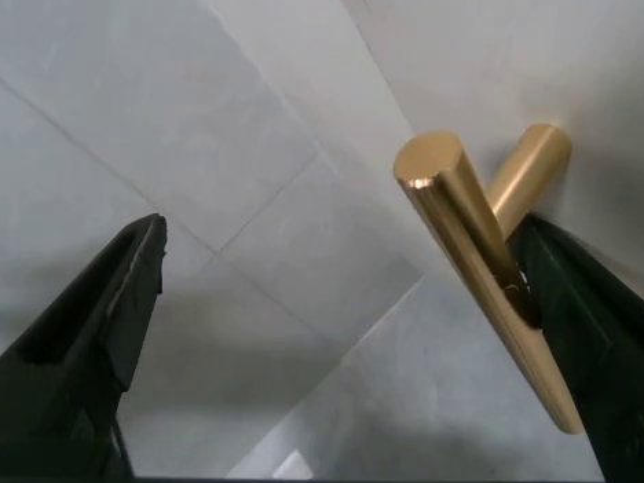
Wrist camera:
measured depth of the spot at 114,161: 52 centimeters
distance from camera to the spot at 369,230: 75 centimeters
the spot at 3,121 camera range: 45 centimeters
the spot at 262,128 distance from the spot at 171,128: 11 centimeters
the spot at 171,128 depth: 53 centimeters
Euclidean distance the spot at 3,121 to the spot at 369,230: 51 centimeters
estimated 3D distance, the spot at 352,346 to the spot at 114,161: 55 centimeters
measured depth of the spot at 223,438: 84 centimeters
